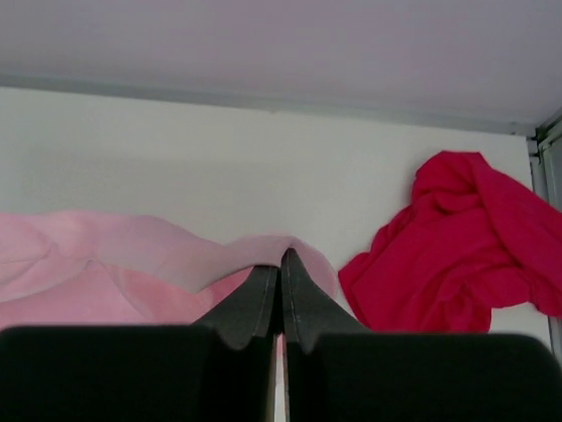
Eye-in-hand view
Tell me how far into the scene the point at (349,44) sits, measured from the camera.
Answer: 0.516 meters
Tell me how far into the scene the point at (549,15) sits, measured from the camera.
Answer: 0.443 meters
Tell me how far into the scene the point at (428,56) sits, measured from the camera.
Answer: 0.519 meters
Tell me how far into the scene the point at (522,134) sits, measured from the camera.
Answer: 0.632 meters
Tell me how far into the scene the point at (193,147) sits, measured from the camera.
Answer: 0.603 meters
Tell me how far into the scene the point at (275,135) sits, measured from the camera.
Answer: 0.611 meters
